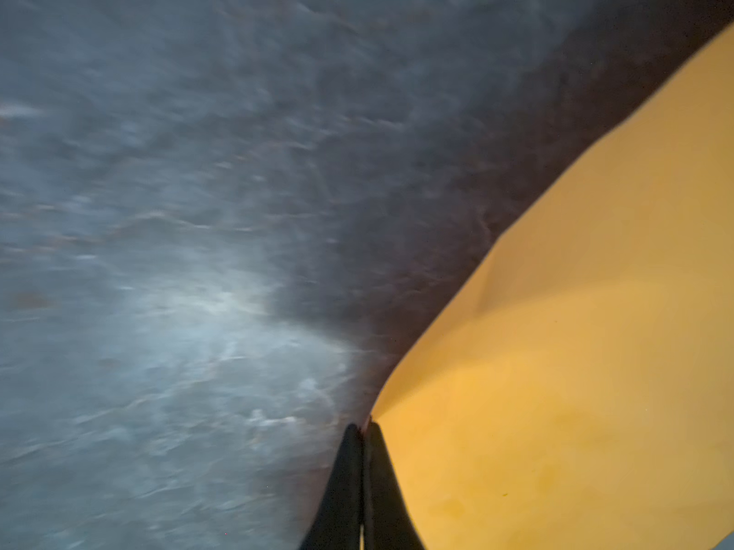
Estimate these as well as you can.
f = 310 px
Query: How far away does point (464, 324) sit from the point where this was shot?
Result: Around 11.9 cm.
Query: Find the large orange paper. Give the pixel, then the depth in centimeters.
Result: (607, 332), 12.0 cm
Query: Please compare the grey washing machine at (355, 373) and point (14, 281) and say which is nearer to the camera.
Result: No grey washing machine in view.
